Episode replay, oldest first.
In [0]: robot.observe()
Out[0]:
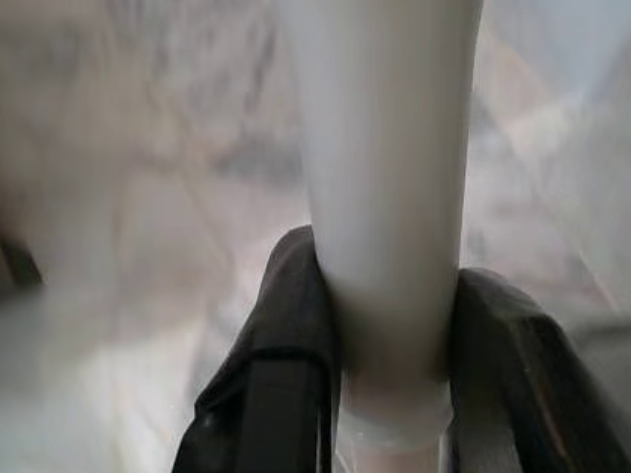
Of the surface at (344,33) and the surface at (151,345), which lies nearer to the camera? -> The surface at (344,33)
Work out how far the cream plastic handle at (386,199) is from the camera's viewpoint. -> 7.3 cm
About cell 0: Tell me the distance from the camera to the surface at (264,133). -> 65.7 cm
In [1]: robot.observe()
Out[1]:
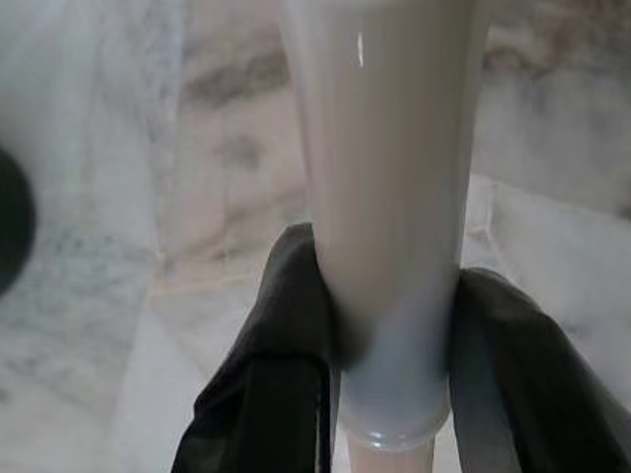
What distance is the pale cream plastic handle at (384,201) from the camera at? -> 7.2 cm
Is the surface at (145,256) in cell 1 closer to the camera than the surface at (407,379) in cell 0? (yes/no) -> No
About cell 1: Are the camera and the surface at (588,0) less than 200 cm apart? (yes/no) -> Yes
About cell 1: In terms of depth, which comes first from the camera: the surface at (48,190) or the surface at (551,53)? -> The surface at (551,53)
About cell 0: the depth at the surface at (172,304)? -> 66.2 cm
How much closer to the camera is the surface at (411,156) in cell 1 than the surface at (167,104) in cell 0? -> 62.0 cm
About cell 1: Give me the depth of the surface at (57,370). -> 72.1 cm
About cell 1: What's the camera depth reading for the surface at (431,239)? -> 7.7 cm
